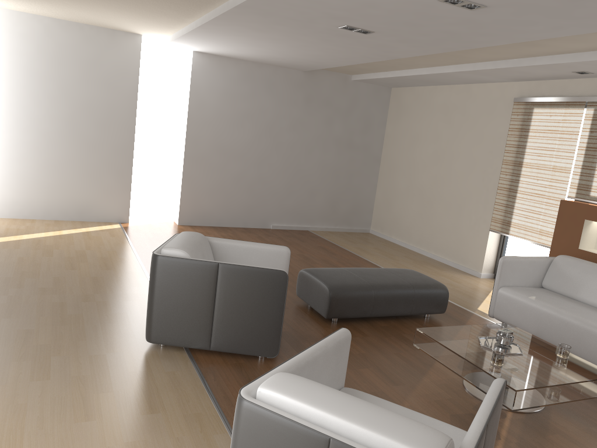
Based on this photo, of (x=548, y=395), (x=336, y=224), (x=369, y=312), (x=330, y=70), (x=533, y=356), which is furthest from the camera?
(x=336, y=224)

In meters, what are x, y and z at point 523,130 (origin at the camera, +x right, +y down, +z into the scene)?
(2.71, -1.12, 6.23)

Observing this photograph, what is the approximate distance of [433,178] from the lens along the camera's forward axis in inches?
303

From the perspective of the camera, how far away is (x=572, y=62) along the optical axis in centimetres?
483

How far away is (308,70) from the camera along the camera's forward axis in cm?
806

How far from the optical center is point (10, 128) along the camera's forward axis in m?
6.55

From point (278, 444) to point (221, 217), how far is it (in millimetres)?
6468

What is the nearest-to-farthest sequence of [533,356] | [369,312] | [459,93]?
[533,356], [369,312], [459,93]

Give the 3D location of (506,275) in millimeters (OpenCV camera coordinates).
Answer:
(1963, 481, 4870)

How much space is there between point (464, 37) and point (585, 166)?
7.25 feet

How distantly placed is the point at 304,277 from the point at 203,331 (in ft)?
4.82

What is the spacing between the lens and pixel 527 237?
6.11m

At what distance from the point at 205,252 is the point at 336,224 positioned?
525 centimetres

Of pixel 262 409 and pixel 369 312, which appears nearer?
pixel 262 409

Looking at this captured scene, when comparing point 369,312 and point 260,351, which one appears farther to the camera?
point 369,312

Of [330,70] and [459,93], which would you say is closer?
[459,93]

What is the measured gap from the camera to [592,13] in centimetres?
326

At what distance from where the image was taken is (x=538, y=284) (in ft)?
16.7

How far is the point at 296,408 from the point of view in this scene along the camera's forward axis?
1664 mm

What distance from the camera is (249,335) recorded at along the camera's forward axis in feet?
11.3

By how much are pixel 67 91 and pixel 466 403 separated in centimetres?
606

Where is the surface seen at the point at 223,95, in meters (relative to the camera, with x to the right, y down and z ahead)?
(-1.10, -1.89, 7.59)

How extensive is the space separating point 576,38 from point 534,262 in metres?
2.04
